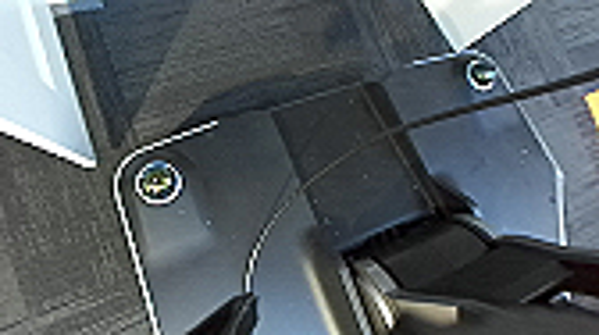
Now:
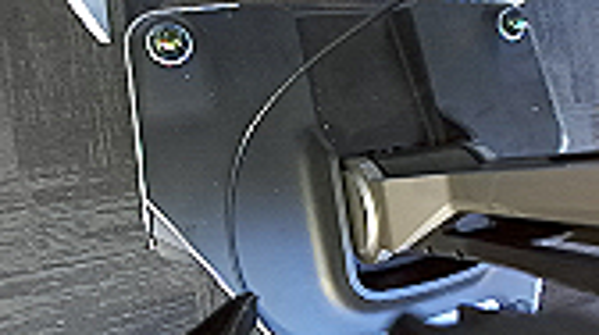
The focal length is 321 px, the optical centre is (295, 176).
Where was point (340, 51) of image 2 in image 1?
[323, 137]
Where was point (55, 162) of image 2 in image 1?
[62, 291]
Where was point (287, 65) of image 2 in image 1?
[277, 170]
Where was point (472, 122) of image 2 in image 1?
[466, 186]
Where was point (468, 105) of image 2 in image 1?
[459, 164]
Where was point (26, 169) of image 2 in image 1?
[33, 307]
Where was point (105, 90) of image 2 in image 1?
[99, 207]
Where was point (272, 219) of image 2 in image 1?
out of view
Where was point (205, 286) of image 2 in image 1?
out of view
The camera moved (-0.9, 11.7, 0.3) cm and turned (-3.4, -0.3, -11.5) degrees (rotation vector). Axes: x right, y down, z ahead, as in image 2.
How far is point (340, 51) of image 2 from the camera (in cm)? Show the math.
Same point in image 1: (323, 137)
Lens distortion: small
Without the rotation = (323, 137) rotated by (3.4, 0.3, 11.5) degrees = (334, 124)
Disparity in y = 124 - 51 = 73 px
Pixels from centre = 124 - 176 = -52 px
Depth = (focal length * move down - pixels from centre * move ahead) / disparity = (321 * 11.7 - (-52) * 0.3) / 73 = (3755.7 - (-15.6)) / 73 = 3771.3 / 73 = 51.7 cm
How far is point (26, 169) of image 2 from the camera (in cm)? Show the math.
Same point in image 1: (33, 307)
Lens distortion: small
Without the rotation = (33, 307) rotated by (3.4, 0.3, 11.5) degrees = (22, 232)
Disparity in y = 232 - 169 = 63 px
Pixels from centre = 232 - 176 = 56 px
Depth = (focal length * move down - pixels from centre * move ahead) / disparity = (321 * 11.7 - 56 * 0.3) / 63 = (3755.7 - 16.8) / 63 = 3738.9 / 63 = 59.3 cm
